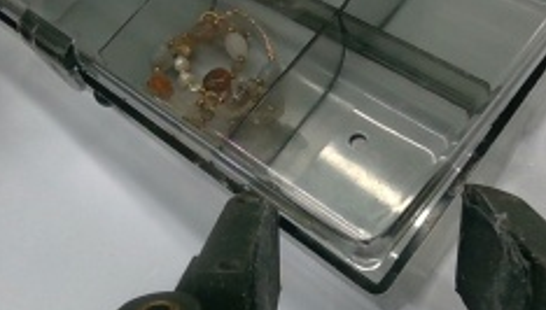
**Is the camera more than 230 mm away from the box seen at (421, 36)? Answer yes or no.**
No.

**distance from camera to pixel (397, 110)?**
About 157 mm.

